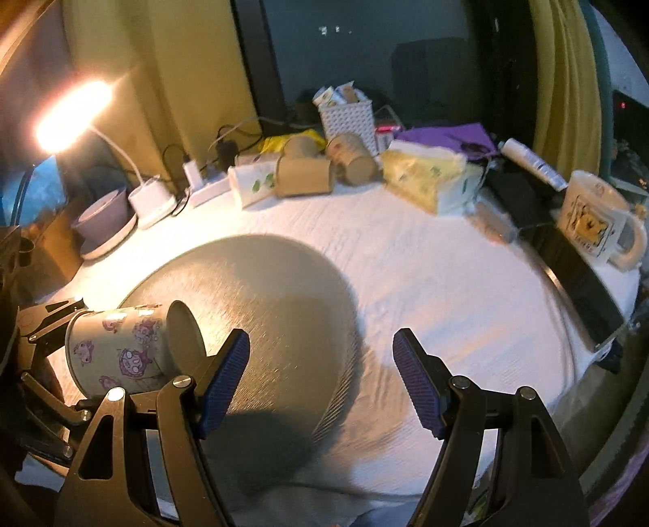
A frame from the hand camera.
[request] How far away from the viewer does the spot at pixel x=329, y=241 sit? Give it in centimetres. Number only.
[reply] 28.1
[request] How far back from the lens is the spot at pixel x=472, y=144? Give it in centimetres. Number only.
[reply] 36.2
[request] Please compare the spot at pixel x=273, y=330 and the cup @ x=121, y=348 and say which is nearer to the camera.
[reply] cup @ x=121, y=348
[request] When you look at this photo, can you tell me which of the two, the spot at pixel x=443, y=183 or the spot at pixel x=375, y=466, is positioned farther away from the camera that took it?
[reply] spot at pixel x=443, y=183
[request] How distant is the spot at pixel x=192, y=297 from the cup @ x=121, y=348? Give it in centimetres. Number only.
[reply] 15.2
